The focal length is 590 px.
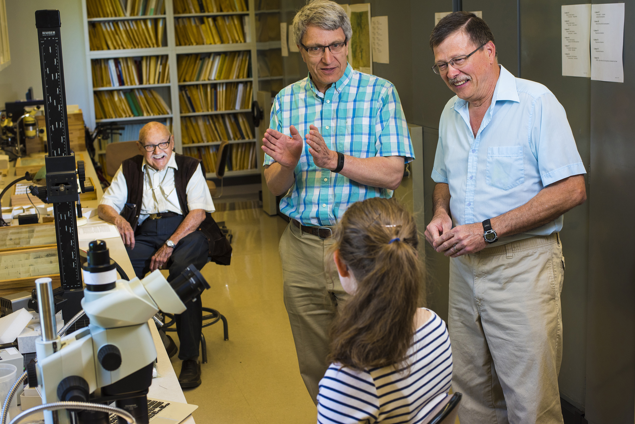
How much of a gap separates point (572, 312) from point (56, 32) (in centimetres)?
208

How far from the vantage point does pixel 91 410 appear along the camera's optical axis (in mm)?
977

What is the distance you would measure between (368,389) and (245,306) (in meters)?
2.94

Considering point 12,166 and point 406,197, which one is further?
point 12,166

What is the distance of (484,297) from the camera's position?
187cm

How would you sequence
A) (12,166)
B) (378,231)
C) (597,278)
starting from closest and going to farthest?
(378,231) < (597,278) < (12,166)

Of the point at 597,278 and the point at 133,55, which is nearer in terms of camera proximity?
the point at 597,278

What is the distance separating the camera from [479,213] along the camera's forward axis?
1.85 meters

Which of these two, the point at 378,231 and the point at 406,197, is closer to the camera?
the point at 378,231

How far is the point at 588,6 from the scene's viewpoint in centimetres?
203

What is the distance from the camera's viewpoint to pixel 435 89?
3020mm

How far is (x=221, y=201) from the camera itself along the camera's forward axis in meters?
6.76

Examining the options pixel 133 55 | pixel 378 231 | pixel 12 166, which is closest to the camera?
pixel 378 231

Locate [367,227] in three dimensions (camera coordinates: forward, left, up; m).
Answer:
(1.14, -0.10, -0.03)

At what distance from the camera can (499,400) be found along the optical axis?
2.03 metres

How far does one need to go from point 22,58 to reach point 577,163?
20.7 ft

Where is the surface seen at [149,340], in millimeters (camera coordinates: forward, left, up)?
(1002, 287, -220)

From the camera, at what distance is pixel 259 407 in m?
2.75

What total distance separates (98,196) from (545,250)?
283 cm

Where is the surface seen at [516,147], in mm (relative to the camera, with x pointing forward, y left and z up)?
(1772, -602, 196)

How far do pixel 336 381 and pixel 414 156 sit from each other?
4.68 feet

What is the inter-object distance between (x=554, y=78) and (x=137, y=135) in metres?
5.43

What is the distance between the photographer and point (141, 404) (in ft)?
3.37
